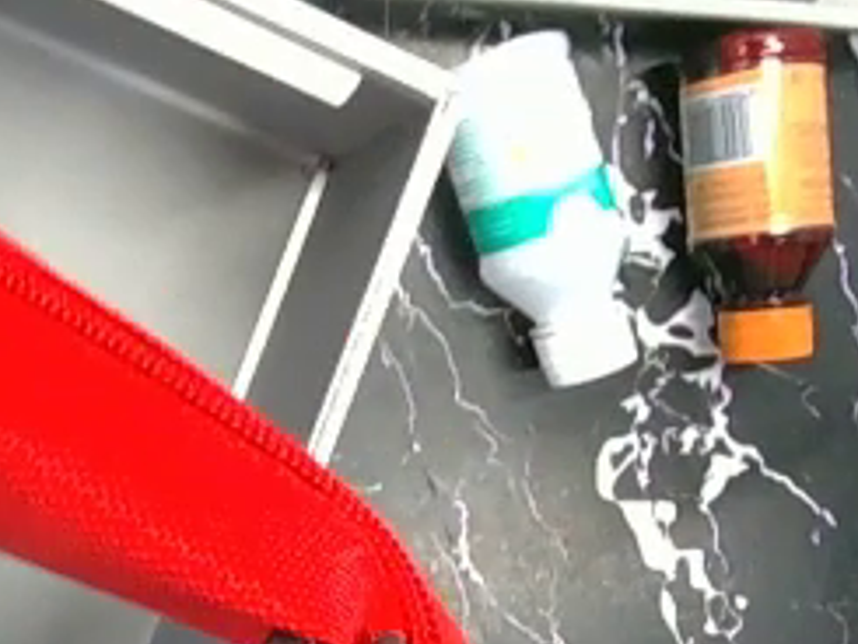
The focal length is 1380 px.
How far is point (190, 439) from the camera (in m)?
0.141
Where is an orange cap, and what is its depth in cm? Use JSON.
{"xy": [779, 330], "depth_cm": 42.2}
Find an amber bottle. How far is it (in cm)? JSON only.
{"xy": [754, 85], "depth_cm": 40.5}
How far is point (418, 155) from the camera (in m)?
0.304
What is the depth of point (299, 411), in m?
0.341
